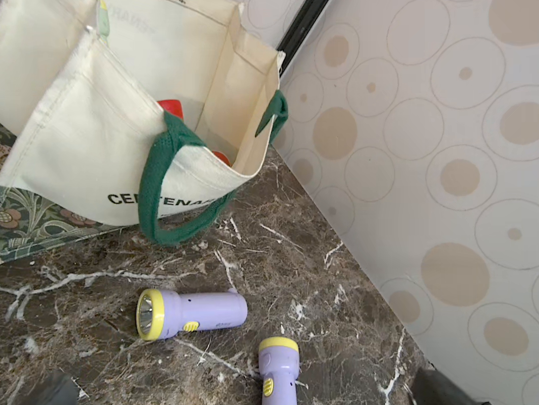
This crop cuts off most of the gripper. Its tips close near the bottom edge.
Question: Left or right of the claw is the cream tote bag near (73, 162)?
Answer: The cream tote bag near (73, 162)? left.

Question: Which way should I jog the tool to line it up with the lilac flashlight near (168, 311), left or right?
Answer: Confirmed: left.

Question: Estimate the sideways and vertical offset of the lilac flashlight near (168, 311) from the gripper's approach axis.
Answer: The gripper should go 7.2 cm to the left and 15.0 cm down.

